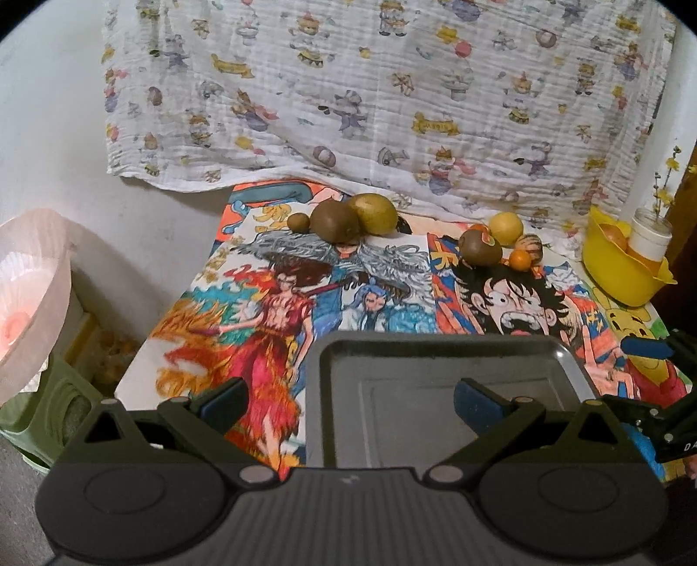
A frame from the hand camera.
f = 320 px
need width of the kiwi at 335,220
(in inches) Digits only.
2.5

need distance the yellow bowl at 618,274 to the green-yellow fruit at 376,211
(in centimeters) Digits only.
42.0

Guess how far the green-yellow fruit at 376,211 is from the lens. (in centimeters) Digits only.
40.9

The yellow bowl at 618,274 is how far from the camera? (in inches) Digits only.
15.8

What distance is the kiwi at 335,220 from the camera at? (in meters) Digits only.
0.384

